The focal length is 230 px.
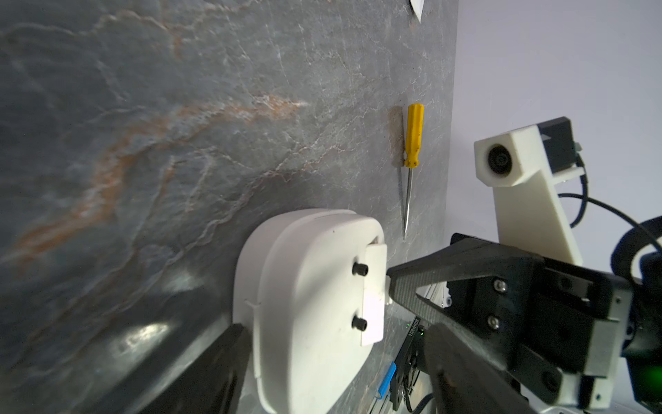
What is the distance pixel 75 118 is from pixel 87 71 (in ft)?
0.042

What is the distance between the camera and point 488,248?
135 mm

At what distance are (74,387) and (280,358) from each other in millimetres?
60

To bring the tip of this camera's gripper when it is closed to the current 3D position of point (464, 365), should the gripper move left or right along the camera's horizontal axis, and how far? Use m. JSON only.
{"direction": "right", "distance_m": 0.038}

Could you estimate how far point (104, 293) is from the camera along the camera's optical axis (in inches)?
2.85

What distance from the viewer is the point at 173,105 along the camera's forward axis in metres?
0.083

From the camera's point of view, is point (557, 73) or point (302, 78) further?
point (557, 73)

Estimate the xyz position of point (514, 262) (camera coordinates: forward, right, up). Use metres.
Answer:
(0.122, 0.095, -0.028)

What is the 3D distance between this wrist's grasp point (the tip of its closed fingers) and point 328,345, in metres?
0.015

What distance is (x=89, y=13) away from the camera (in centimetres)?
6.5

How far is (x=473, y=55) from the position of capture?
504mm

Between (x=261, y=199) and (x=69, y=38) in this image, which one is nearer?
(x=69, y=38)

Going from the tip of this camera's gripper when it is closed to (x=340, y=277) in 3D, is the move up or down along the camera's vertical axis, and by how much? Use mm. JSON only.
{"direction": "up", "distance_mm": 18}

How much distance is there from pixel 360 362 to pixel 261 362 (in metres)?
0.067

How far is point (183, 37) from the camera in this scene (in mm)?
83

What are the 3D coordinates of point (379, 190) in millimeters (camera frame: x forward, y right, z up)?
(235, 47, 13)

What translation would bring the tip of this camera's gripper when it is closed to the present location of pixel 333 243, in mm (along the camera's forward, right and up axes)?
(8, 0, 34)

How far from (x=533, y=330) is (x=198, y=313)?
0.164 m

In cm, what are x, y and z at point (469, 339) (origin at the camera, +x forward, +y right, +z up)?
(12.7, 7.4, -6.9)

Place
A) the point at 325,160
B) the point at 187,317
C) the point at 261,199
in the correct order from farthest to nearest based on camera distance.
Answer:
the point at 325,160
the point at 261,199
the point at 187,317

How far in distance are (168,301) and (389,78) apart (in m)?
0.239

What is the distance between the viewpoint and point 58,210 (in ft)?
0.207

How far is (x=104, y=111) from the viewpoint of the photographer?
0.069 m

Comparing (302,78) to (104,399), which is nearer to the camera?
(104,399)

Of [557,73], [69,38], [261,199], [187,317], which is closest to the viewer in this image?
[69,38]

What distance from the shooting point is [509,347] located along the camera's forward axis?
12.3 centimetres

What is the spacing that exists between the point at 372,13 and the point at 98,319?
23.9 cm
